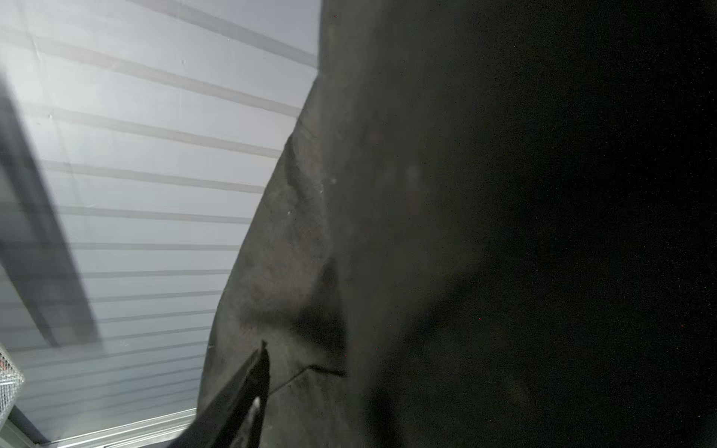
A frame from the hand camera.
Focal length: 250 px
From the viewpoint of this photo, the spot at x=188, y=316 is 47 cm away.
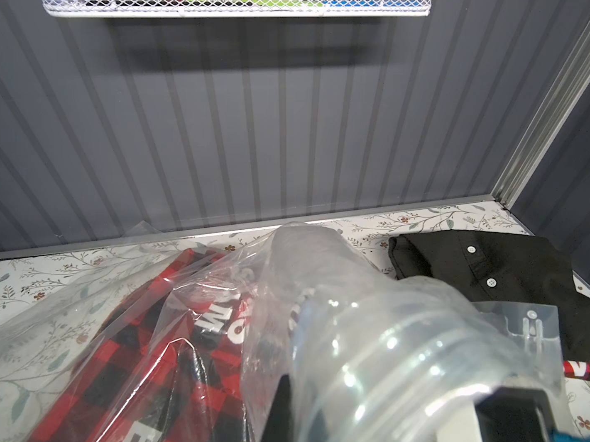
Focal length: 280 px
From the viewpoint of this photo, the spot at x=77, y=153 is 44 cm away.
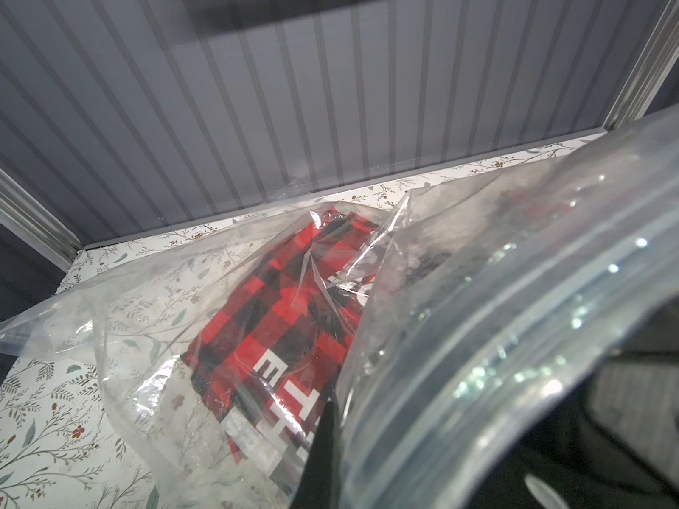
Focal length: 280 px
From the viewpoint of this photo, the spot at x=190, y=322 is 42 cm away.
